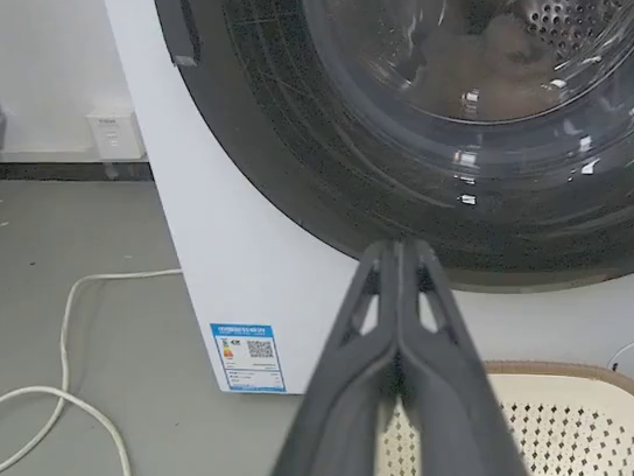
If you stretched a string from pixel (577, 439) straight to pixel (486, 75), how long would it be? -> 37.1 centimeters
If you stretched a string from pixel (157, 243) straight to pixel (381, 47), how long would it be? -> 70.5 centimeters
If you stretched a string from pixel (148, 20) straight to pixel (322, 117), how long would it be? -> 15.0 centimeters
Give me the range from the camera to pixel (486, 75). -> 46.0 centimeters
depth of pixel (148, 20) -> 45.4 centimeters
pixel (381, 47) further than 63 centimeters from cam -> no
